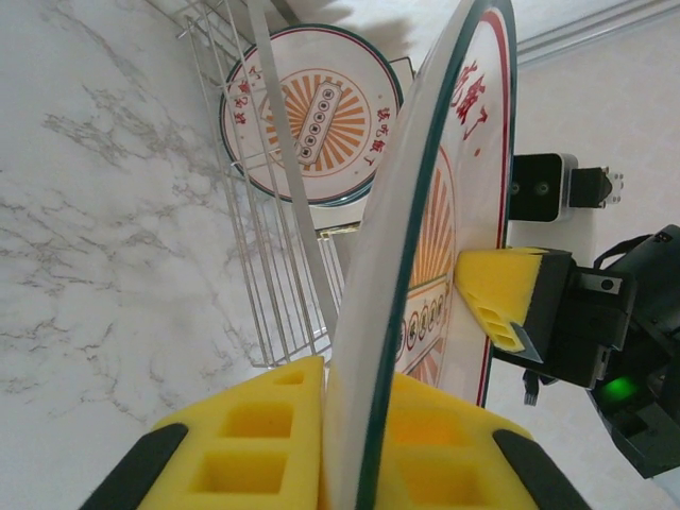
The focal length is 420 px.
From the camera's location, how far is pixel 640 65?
2.276 feet

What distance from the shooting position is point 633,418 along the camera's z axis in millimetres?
279

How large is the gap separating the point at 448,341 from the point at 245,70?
0.39 meters

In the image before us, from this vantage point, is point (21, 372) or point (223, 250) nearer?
point (21, 372)

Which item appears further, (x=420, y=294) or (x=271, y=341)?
(x=271, y=341)

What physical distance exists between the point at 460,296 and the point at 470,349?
0.03 m

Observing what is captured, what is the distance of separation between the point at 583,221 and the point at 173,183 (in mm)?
326

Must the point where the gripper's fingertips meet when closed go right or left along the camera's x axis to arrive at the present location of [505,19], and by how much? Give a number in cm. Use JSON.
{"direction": "right", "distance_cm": 4.6}

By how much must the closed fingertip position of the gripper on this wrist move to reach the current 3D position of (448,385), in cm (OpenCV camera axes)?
(4.8, 2.9, 8.8)

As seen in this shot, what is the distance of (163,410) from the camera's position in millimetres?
295

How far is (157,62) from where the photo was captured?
39.7 centimetres

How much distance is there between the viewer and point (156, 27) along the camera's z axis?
41.0 cm

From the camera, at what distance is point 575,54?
2.375 feet

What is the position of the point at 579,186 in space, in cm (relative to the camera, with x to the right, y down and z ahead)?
(14.4, -4.0, 24.6)

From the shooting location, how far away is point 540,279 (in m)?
0.19

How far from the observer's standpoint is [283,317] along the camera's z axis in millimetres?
511

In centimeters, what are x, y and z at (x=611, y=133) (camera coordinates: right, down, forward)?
(46.8, -20.5, 70.5)

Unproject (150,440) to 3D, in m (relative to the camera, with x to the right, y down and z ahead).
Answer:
(-0.027, 0.027, 0.060)

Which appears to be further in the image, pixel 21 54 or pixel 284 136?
pixel 284 136

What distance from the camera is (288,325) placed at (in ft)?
1.70

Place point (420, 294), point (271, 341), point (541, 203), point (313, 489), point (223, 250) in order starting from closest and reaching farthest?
point (313, 489) → point (420, 294) → point (541, 203) → point (223, 250) → point (271, 341)

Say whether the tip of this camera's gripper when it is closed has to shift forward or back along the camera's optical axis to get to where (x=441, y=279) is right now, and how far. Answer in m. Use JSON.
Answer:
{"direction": "forward", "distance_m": 0.067}

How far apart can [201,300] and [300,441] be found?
329 mm

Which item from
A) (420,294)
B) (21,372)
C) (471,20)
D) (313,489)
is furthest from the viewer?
(21,372)

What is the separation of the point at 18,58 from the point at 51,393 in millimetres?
206

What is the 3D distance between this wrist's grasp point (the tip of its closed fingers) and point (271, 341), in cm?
38.6

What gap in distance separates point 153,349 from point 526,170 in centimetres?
28.2
